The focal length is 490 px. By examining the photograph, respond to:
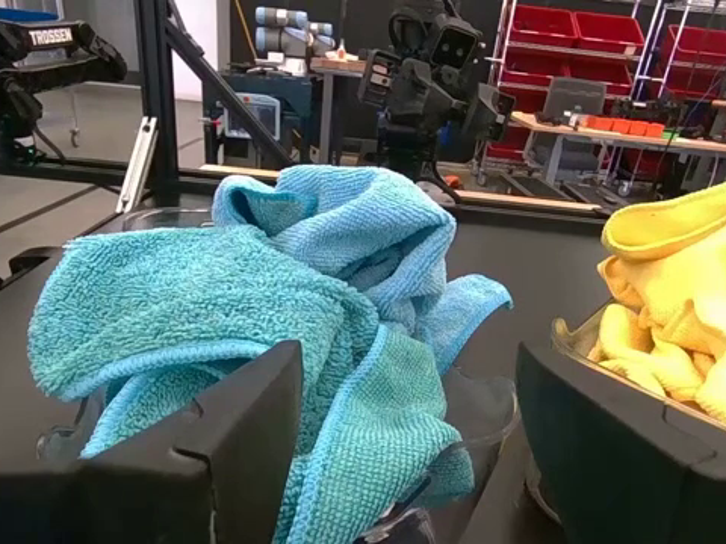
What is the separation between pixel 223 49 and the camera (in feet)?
13.220

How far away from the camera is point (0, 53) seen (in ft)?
2.224

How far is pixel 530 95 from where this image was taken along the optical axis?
3.636 meters

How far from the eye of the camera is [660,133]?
9.847 feet

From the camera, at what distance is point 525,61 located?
141.93 inches

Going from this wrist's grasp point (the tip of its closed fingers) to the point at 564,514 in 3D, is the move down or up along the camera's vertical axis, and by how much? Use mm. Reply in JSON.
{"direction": "down", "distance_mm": 23}

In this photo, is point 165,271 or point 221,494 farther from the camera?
point 165,271

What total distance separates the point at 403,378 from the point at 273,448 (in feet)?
0.392

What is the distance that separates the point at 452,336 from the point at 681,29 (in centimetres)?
424.4

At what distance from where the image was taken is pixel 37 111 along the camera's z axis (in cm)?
74.7

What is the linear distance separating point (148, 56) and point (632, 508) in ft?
2.426

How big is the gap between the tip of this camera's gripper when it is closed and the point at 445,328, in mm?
148

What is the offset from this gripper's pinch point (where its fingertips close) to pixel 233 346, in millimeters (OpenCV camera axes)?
(-57, 7, 63)

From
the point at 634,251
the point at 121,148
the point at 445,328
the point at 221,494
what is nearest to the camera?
the point at 221,494

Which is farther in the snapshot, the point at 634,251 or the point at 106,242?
the point at 634,251

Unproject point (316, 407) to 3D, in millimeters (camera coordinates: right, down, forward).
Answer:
(-16, 48, 175)

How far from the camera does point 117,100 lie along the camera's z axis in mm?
4576

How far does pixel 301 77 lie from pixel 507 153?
65.75 inches

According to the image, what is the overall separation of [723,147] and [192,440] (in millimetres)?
3581

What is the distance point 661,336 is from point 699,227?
0.069m

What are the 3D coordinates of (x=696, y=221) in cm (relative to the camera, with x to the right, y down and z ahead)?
(19.6, -3.0, 28.6)

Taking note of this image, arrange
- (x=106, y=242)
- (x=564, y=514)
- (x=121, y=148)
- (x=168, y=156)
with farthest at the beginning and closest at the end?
(x=121, y=148), (x=168, y=156), (x=106, y=242), (x=564, y=514)

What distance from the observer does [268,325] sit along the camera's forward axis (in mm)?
180

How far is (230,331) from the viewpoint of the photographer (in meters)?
0.180

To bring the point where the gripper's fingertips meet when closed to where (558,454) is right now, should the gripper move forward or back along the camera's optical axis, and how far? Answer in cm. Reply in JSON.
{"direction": "back", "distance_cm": 2.2}

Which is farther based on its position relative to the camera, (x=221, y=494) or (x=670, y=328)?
(x=670, y=328)

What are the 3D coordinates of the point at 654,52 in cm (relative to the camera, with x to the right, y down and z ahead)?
(211.4, -159.8, 352.9)
